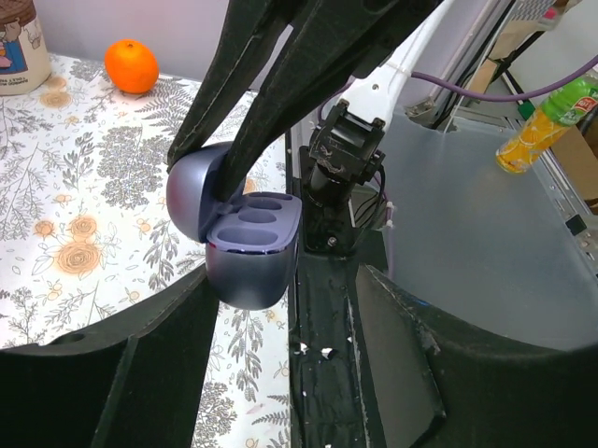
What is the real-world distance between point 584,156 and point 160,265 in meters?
1.945

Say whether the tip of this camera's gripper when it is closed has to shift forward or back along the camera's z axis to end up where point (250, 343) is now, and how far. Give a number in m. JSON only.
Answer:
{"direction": "forward", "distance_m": 0.237}

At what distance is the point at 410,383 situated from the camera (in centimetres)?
8.1

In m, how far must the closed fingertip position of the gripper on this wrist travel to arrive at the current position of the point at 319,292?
0.304

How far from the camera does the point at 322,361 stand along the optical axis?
396mm

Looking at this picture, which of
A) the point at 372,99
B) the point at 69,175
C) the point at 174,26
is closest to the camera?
the point at 372,99

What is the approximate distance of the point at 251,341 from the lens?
38.9 centimetres

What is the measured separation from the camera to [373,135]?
0.408 m

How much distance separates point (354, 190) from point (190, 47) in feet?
1.255

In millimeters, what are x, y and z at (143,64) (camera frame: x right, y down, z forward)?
(-221, -242, 541)

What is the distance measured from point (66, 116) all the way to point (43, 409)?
0.577m

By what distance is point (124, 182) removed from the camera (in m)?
0.471

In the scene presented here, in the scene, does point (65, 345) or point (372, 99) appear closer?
point (65, 345)

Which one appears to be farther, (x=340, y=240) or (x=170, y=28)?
(x=170, y=28)

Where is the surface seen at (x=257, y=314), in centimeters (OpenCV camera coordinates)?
(-3.8, 9.6, 40.8)

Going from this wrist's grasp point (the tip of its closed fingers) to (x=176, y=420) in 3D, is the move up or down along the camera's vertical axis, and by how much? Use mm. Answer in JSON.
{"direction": "down", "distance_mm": 32}

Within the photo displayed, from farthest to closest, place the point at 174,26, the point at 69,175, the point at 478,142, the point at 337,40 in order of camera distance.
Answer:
the point at 478,142 > the point at 174,26 > the point at 69,175 > the point at 337,40

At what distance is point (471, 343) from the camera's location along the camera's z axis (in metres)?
0.070

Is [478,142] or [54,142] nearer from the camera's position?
[54,142]

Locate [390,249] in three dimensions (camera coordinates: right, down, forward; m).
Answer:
(0.137, 0.031, 0.511)

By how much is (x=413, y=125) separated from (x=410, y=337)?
0.707 meters

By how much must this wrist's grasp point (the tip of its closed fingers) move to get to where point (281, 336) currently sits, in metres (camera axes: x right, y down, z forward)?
(-0.009, 0.101, 0.250)

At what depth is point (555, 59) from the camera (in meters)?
2.261

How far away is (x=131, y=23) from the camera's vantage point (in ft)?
1.958

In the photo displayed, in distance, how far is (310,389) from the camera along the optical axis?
0.375m

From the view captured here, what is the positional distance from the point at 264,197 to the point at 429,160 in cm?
58.5

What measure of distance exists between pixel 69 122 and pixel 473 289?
0.610 meters
